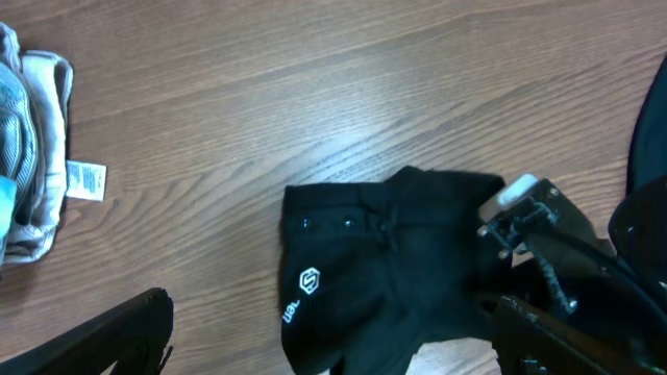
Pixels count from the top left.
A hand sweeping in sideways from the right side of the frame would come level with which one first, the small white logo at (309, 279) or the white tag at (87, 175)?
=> the small white logo
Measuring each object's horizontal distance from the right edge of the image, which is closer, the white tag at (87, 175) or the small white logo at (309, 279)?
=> the small white logo
